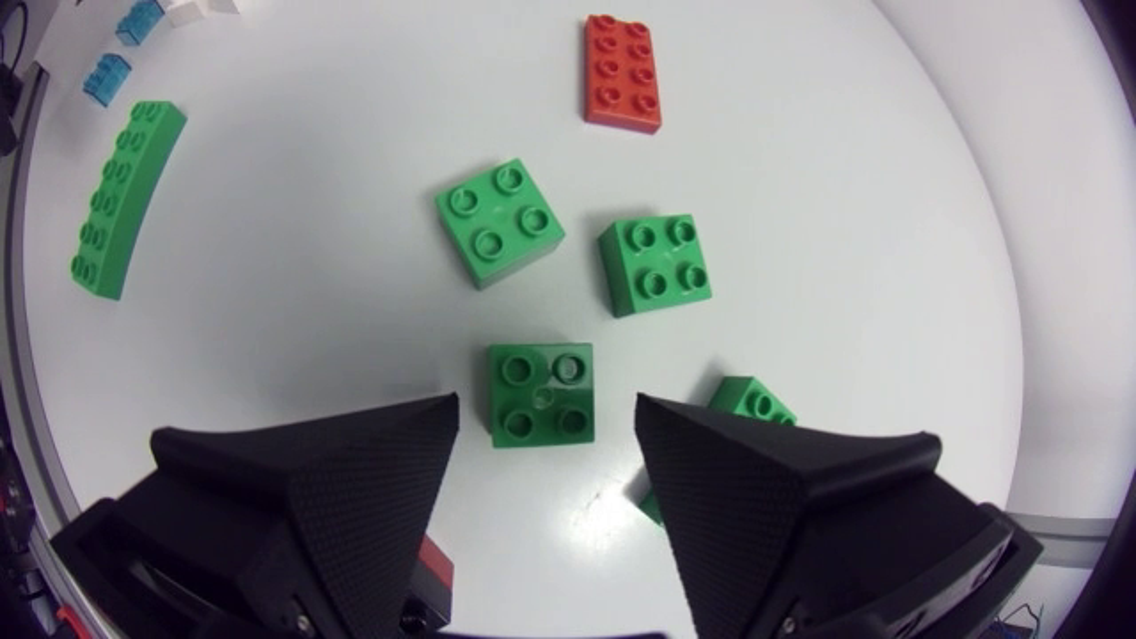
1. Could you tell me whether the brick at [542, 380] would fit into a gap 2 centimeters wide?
no
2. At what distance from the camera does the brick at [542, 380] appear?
~11.8 centimeters
